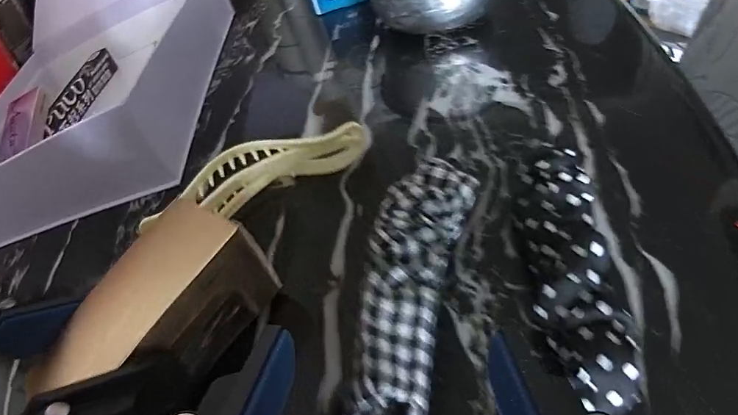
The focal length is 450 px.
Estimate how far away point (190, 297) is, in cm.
13.5
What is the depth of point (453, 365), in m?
0.140
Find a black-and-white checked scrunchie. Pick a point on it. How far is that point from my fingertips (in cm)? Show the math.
Where the fingertips would meet: pixel (394, 340), depth ≈ 12.9 cm
Black-and-white checked scrunchie: pixel (423, 213), depth ≈ 13.8 cm
Forward = object depth - fingertip depth = 13.8 - 12.9 = 0.9 cm
Right of the fingertips ≈ 0.9 cm
Down from the fingertips ≈ -3.7 cm
Straight-line distance = √(forward² + right² + down²) = √(0.9² + 0.9² + (-3.7)²) = 3.9 cm
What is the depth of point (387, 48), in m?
0.269
